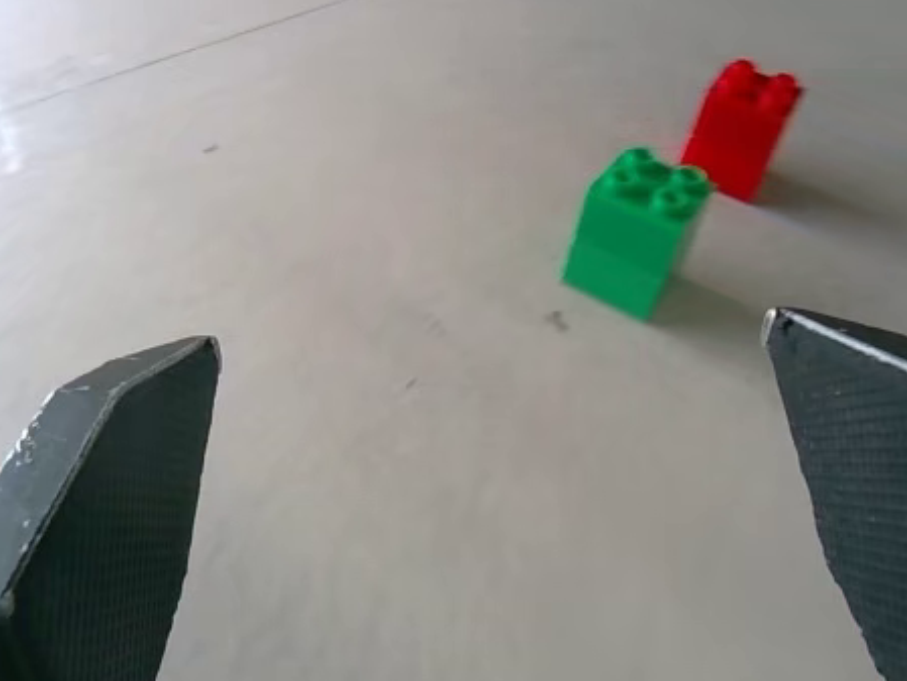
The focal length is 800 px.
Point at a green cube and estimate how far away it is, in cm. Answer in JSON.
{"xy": [645, 205], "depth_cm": 23.3}
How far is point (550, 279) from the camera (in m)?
0.254
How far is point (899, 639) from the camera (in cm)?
7.5
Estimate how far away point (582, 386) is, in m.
0.222
